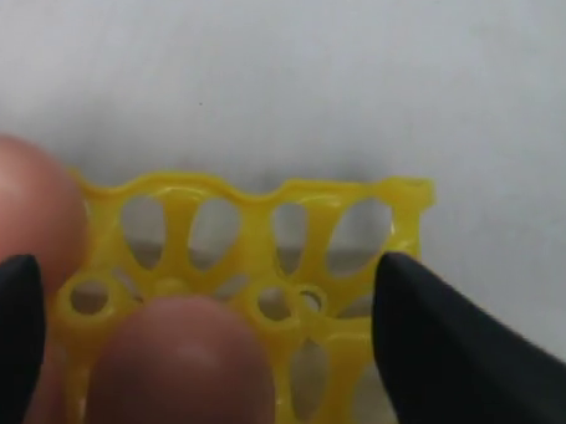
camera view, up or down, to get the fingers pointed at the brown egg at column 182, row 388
down

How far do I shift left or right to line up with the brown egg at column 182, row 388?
0.5 cm left

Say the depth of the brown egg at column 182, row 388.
about 12.4 cm

